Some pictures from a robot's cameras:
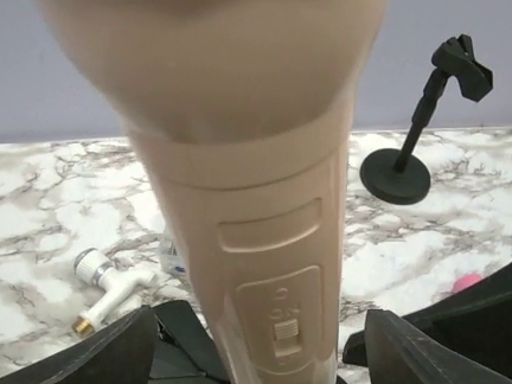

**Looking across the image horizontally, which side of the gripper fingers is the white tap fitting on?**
left

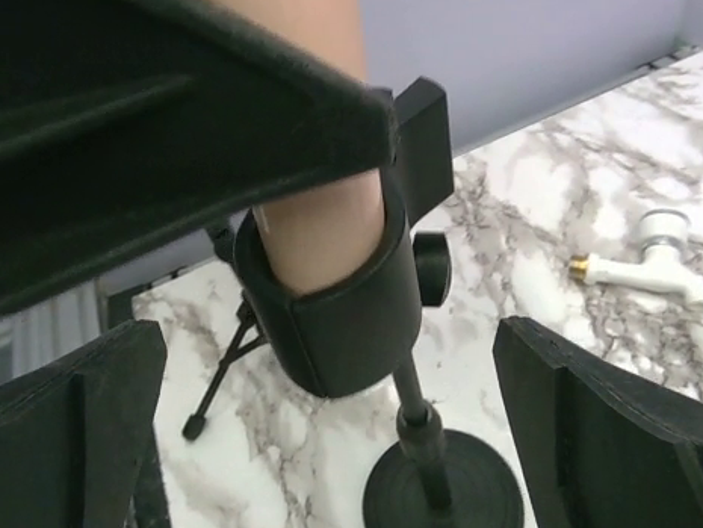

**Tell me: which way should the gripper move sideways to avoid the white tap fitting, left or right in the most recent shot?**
left

